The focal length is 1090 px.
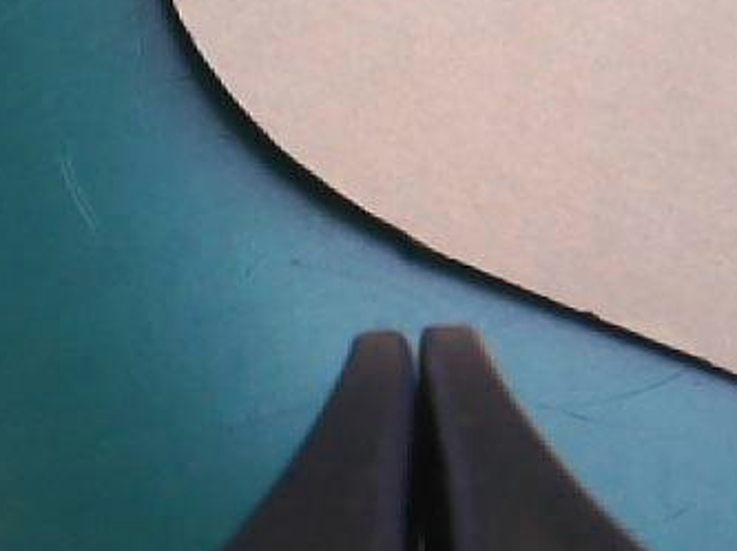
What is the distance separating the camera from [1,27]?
218 millimetres

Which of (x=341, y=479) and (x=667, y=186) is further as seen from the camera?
(x=667, y=186)

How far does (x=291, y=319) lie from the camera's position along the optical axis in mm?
213

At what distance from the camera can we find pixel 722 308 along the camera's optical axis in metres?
0.222

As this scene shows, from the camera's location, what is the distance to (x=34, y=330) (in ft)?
0.681

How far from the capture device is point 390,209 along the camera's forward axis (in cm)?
21.9

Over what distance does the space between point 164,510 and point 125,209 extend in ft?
0.183

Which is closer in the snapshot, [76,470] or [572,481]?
[572,481]

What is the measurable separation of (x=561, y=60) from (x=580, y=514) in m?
0.161

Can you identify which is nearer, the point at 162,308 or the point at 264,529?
the point at 264,529

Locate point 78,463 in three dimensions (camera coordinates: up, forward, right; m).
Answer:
(-0.033, 0.204, -0.051)

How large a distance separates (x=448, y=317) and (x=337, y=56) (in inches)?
2.31

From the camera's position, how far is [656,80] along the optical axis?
230mm

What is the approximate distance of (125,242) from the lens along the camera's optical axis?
0.696 ft

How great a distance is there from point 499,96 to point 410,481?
5.62 inches

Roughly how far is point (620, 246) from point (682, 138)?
0.092 feet

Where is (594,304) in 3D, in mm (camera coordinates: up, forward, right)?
(-6, 219, 45)

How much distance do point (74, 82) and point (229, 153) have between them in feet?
0.111

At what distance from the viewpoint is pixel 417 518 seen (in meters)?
0.101

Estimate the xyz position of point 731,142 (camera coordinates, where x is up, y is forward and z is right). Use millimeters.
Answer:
(28, 229, 77)

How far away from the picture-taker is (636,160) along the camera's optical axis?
0.741 feet
